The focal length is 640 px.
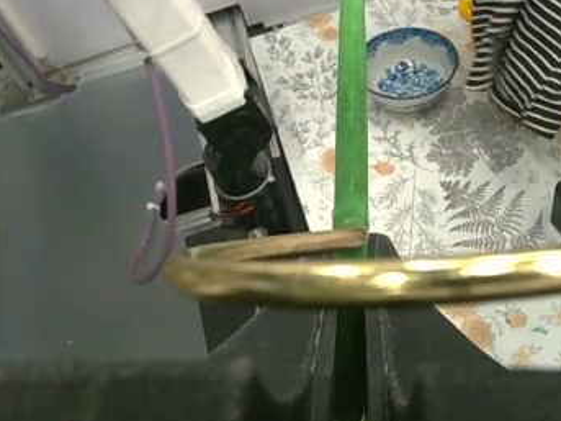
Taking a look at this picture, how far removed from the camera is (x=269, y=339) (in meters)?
0.087

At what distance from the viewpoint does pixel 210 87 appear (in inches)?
23.29

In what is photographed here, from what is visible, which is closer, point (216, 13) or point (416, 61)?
point (416, 61)

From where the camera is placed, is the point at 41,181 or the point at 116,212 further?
the point at 41,181

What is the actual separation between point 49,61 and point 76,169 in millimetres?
205

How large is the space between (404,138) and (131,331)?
356mm

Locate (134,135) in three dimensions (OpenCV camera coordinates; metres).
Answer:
(-0.181, -0.096, 0.831)

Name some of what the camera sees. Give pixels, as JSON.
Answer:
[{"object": "green bar", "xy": [350, 10]}]

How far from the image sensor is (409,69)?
30.01 inches

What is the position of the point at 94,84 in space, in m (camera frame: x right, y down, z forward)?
(-0.254, -0.174, 0.909)

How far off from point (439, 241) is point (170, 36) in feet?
1.057

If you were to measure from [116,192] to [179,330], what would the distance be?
20.8cm

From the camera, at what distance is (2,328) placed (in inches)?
27.88

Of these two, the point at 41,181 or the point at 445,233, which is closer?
the point at 445,233

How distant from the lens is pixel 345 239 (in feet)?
0.401

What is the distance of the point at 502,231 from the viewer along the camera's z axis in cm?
62.8

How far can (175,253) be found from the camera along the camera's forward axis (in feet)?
2.327

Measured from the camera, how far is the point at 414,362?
0.076 m
